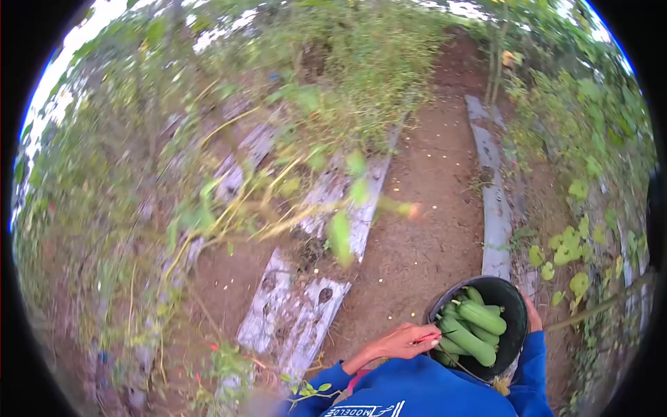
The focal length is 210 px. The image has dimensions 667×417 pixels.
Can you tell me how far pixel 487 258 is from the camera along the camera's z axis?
50.72 inches

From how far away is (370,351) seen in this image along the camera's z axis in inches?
14.13

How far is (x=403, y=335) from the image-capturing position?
1.200 feet

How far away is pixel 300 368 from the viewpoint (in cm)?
105.1

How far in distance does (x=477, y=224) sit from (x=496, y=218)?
0.597 ft

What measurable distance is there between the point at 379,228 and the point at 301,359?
3.607 ft

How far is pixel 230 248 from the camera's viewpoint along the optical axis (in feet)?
5.291

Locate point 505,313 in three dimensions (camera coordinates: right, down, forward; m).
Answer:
(0.523, 0.299, 0.463)

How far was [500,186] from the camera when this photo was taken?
1.625 metres

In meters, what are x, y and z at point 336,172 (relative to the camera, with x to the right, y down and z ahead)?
(-0.015, -0.397, 1.841)

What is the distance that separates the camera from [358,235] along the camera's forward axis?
1.499m

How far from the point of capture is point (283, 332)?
3.868ft

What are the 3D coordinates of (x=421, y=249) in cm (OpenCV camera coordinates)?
(64.9, 24.2, 156.1)

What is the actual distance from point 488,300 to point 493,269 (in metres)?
0.920

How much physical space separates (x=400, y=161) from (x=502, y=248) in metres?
1.229

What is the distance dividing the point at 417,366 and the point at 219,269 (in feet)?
5.776

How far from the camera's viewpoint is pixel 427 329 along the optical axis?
36.7 centimetres
